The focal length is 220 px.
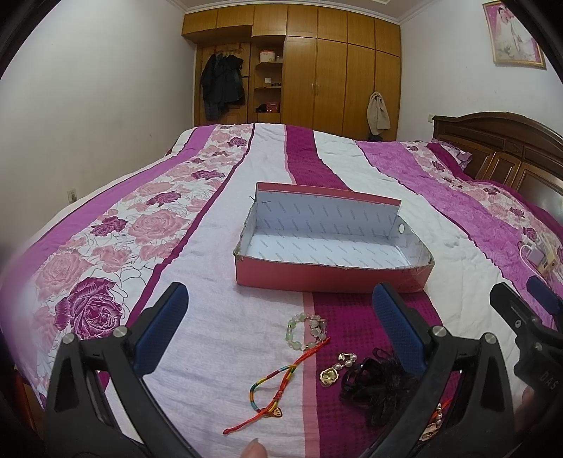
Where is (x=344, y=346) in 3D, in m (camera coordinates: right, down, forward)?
(0.069, 0.126, 0.190)

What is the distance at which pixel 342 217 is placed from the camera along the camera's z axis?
383 millimetres

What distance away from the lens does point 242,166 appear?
2.530 ft

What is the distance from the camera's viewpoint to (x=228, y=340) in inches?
7.53

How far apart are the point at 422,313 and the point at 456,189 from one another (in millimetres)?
972

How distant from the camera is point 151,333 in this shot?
2.51 inches

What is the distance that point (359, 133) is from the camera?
2.478m

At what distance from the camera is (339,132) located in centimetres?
248.6

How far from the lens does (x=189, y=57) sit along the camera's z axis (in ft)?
7.520

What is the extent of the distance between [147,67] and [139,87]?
29.4cm

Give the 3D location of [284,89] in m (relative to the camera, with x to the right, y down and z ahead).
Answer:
(0.087, -1.645, 2.276)

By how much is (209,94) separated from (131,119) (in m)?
1.478

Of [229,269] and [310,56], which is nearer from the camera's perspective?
[229,269]

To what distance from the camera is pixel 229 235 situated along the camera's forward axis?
1.193 ft

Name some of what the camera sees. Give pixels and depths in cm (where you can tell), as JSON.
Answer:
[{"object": "bedspread", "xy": [225, 268], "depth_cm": 28.7}, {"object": "open pink box", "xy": [331, 278], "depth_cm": 24.1}, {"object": "multicoloured woven cord", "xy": [278, 388]}, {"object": "green bead bracelet", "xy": [307, 330]}, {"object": "black feathered hair clip", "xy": [375, 388], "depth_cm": 12.7}]

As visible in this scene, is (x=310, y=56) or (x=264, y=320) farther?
(x=310, y=56)

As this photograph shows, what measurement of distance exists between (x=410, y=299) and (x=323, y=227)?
0.674 ft

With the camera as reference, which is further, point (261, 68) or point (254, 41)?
point (261, 68)
